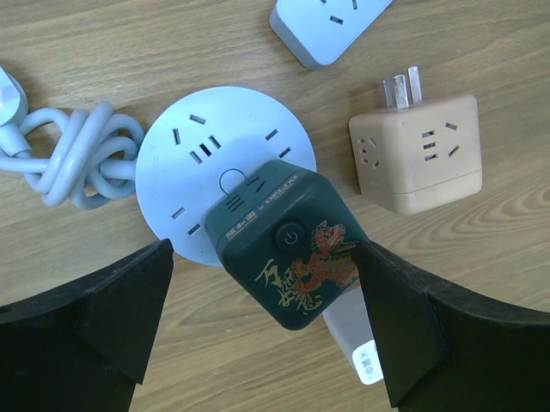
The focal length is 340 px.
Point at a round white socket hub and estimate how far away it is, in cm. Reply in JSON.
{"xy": [218, 133], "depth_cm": 17.6}
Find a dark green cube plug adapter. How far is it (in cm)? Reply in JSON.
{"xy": [285, 233], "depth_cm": 13.7}
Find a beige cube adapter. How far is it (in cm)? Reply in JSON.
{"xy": [417, 150], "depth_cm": 17.7}
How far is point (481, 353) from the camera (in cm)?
6.1
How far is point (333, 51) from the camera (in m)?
0.184
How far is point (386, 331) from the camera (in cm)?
11.3
